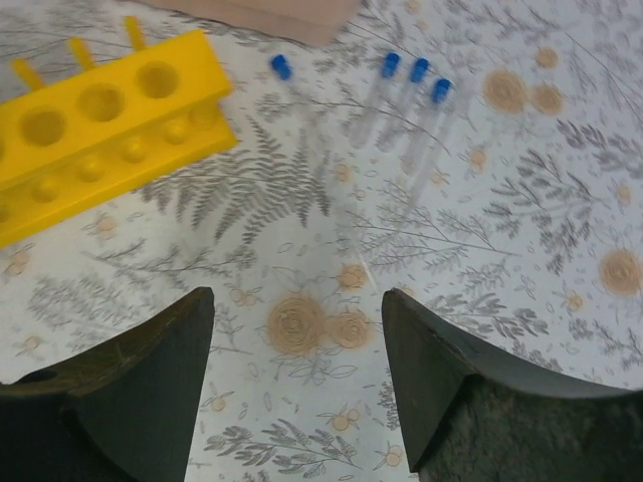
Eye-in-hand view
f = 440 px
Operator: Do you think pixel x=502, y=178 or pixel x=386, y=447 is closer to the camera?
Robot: Pixel x=386, y=447
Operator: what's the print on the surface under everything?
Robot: Grey leaves and fern sprigs with tan round shapes
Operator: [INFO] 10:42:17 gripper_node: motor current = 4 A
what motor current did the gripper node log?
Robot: 4 A
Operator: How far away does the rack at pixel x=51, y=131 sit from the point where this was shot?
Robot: Roughly 22.4 cm
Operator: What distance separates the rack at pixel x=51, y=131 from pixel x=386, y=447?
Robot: Roughly 30.0 cm
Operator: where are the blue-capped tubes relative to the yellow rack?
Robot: They're lying to the right of the yellow rack.
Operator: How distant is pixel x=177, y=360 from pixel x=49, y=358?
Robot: Roughly 23.8 cm
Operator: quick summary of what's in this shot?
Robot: A black two-fingered gripper is over a leaf-print surface with a yellow rack, several clear tubes with blue caps, and part of a brownish object at the top edge.
